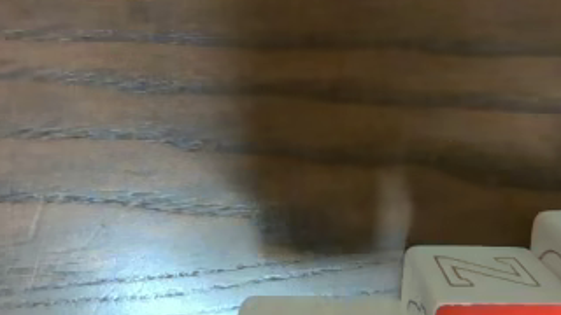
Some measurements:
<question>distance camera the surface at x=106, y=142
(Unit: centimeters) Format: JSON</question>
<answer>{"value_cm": 12.8}</answer>
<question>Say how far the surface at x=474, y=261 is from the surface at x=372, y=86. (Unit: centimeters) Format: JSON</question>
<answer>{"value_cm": 4.4}</answer>
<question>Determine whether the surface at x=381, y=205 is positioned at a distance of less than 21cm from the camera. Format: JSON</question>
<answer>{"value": true}</answer>
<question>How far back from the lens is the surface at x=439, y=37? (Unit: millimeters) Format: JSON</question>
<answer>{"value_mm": 122}</answer>
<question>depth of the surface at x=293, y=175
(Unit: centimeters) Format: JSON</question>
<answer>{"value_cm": 12.9}</answer>
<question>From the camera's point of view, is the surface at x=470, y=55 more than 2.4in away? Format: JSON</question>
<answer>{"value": true}</answer>
